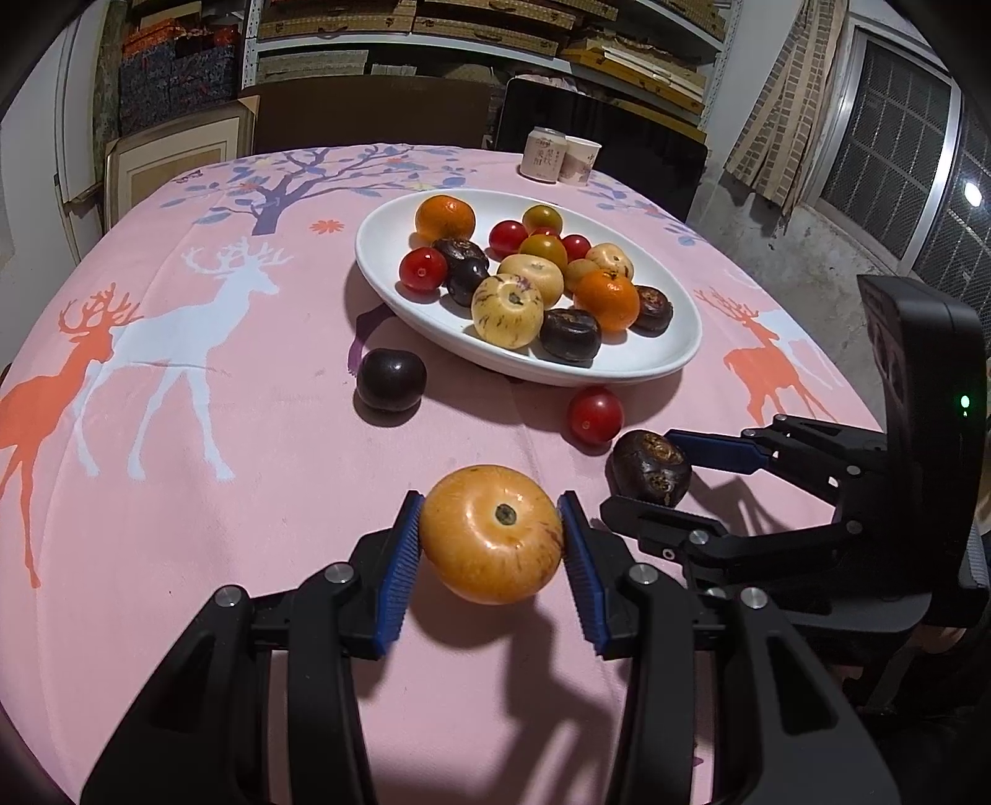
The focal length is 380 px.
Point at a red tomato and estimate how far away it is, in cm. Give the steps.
Position in the image: (593, 409)
Edges: (595, 386), (595, 444)
Size in the image = 444 - 386 = 58 px
True size: about 2.9 cm
Distance from the camera = focal length * true size / size in the image = 380 * 2.9 / 58 = 19.0 cm
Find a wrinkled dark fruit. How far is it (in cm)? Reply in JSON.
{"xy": [645, 468], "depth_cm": 16.2}
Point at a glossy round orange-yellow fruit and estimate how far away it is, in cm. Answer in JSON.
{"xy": [490, 526], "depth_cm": 9.9}
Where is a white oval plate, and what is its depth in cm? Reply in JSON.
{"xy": [631, 356], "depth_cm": 24.2}
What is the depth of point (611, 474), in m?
0.183
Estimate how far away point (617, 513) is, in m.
0.147
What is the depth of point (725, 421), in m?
0.232
